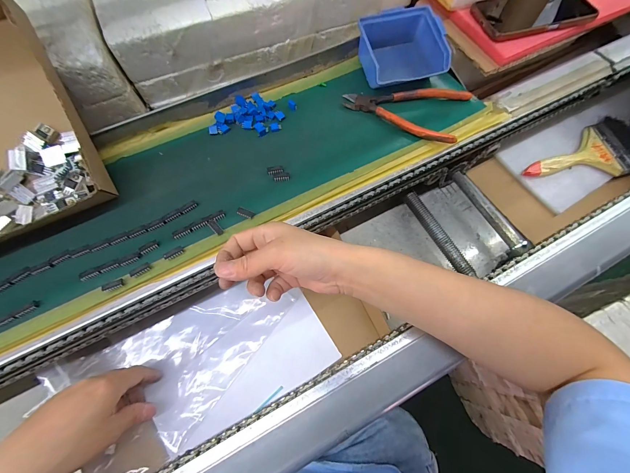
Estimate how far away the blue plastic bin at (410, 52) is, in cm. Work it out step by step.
Edge pixels: (358, 54), (446, 36)
Actual size ≈ 12.1 cm
Size in the image = √((446 − 358)² + (54 − 36)²) = 90 px
Focal length ≈ 280 px
Distance from the camera = focal length × actual size / size in the image = 280 × 12.1 / 90 = 37.6 cm
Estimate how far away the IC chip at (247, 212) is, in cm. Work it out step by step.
Edge pixels: (236, 209), (253, 217)
Actual size ≈ 2.0 cm
Size in the image = √((253 − 236)² + (217 − 209)²) = 19 px
Distance from the camera = focal length × actual size / size in the image = 280 × 2.0 / 19 = 29.5 cm
